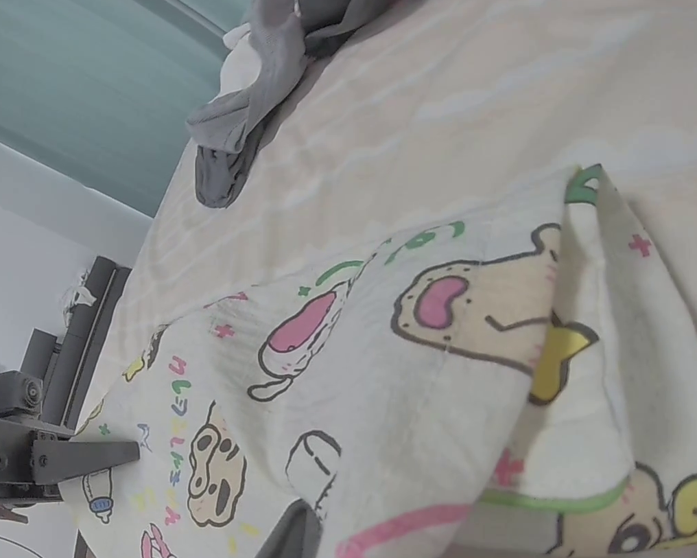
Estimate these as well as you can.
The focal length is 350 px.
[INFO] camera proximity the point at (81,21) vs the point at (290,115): The point at (290,115)
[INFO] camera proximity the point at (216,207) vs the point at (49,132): The point at (216,207)
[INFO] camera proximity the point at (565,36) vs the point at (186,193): The point at (565,36)
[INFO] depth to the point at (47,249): 192.0cm
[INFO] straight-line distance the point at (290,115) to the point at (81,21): 163.2cm
